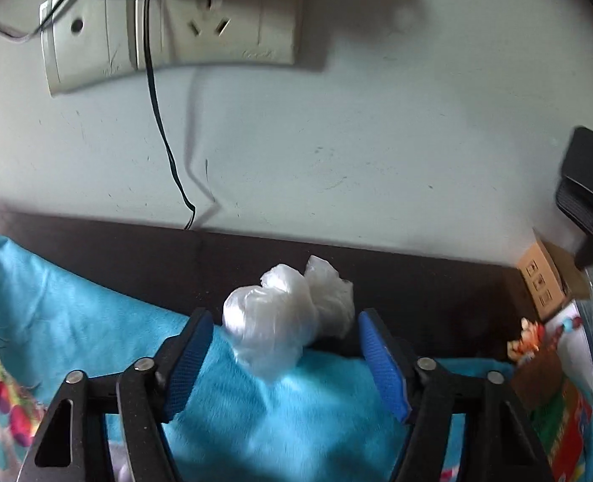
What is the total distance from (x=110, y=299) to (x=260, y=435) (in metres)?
0.12

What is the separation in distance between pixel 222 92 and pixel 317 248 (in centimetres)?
12.5

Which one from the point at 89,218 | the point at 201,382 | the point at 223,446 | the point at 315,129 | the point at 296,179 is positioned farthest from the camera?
the point at 89,218

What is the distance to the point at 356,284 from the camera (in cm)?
17.5

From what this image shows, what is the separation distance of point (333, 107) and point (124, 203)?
0.18 m

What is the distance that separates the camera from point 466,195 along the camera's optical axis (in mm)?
155

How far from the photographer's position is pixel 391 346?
0.278ft

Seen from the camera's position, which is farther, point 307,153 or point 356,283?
point 356,283

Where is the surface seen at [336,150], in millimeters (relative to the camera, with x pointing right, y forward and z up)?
(24, 146, 54)

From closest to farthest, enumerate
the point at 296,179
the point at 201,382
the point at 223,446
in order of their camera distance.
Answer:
the point at 223,446
the point at 201,382
the point at 296,179

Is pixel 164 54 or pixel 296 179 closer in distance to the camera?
pixel 164 54

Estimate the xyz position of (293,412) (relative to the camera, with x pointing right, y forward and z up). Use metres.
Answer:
(-0.001, 0.104, -0.081)

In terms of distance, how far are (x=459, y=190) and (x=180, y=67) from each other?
19.3cm

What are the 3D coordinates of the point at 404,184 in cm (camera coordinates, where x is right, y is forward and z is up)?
(7.1, 15.7, 3.7)

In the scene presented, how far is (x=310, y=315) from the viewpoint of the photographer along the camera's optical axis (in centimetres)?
11.4

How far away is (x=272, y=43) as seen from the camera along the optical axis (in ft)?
0.32

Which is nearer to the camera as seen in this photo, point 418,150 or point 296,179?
point 418,150

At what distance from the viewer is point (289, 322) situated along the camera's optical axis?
0.10m

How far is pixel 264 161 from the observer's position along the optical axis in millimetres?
156

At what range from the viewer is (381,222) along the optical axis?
0.600 ft

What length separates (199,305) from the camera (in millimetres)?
146

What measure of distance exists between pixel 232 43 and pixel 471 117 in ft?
0.45

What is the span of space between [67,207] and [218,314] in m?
0.22
